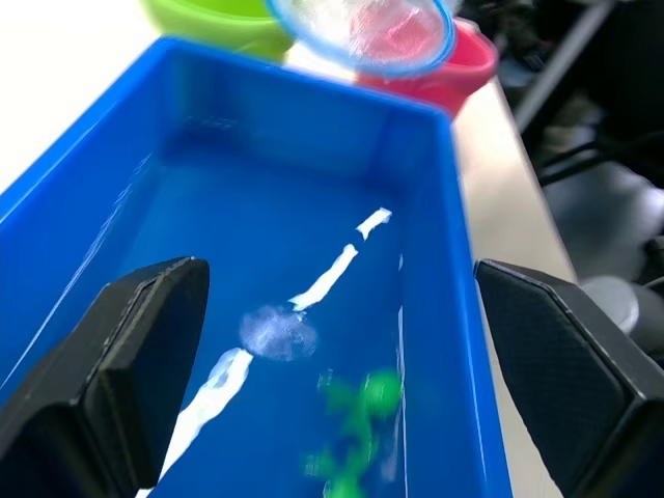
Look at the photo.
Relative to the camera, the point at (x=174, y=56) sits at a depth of 25.1 centimetres.
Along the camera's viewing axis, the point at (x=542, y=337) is 7.0 centimetres out.
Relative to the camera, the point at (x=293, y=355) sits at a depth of 20.6 centimetres.
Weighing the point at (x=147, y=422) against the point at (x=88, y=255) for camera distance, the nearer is the point at (x=147, y=422).
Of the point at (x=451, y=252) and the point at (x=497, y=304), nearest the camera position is the point at (x=497, y=304).
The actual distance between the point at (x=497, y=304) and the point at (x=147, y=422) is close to 7.1 centimetres.
